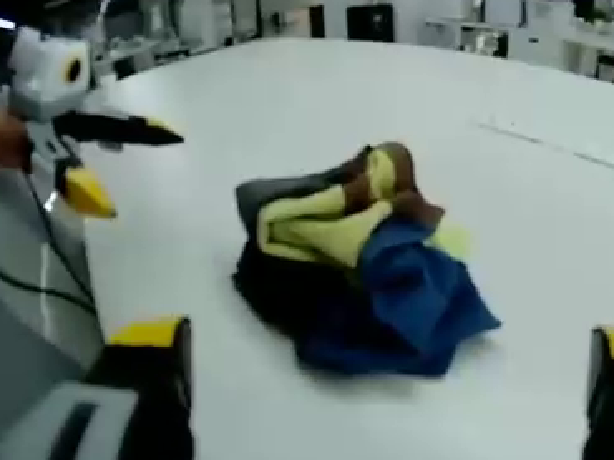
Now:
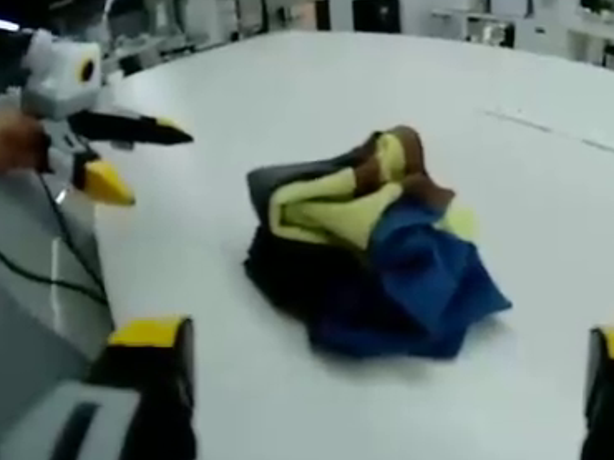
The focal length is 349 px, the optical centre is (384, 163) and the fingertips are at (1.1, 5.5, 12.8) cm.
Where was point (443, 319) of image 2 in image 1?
[433, 338]
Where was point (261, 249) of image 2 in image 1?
[249, 265]
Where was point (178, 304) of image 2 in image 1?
[172, 307]
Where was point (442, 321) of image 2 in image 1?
[431, 339]
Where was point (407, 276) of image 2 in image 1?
[396, 295]
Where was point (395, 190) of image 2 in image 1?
[385, 208]
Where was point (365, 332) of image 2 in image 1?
[354, 351]
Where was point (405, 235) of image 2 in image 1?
[394, 254]
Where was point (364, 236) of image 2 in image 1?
[353, 255]
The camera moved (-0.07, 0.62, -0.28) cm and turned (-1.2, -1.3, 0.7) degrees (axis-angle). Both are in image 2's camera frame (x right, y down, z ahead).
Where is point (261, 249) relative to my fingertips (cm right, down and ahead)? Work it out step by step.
Same point in image 1: (249, 265)
Lens distortion: too large to triangulate
Estimated depth ≈ 26.8 cm
Right of the camera ≈ -10.1 cm
Down from the camera ≈ 7.1 cm
From the fingertips = (right, down, depth) - fingertips = (-10.1, 7.1, 26.8) - (1.1, 5.5, 12.8) = (-11.2, 1.6, 14.0) cm
If I closed now, would that point be between the fingertips? no
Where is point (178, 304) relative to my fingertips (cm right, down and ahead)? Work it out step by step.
Same point in image 1: (172, 307)
Lens distortion: too large to triangulate
Estimated depth ≈ 23.5 cm
Right of the camera ≈ -17.1 cm
Down from the camera ≈ 11.7 cm
From the fingertips = (right, down, depth) - fingertips = (-17.1, 11.7, 23.5) - (1.1, 5.5, 12.8) = (-18.2, 6.2, 10.7) cm
If I closed now, would that point be between the fingertips? no
